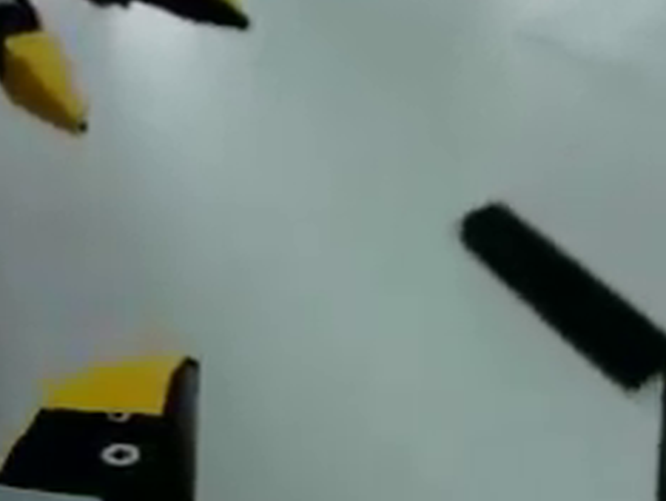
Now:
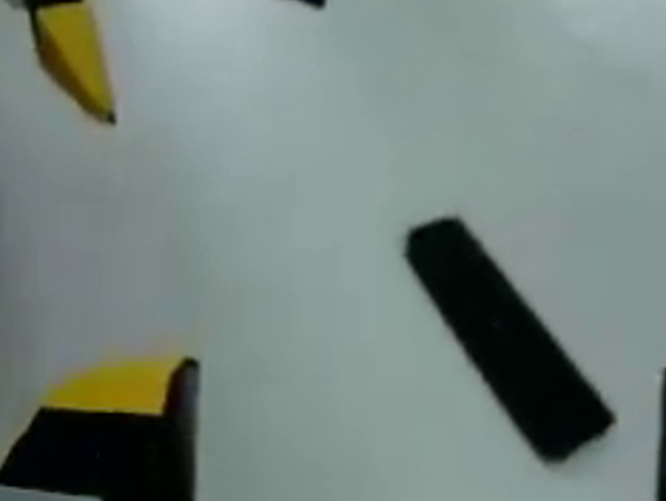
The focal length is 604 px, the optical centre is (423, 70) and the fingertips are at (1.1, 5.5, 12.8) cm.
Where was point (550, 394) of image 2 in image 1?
[618, 334]
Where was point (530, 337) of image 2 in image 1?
[589, 291]
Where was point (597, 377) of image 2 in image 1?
[652, 319]
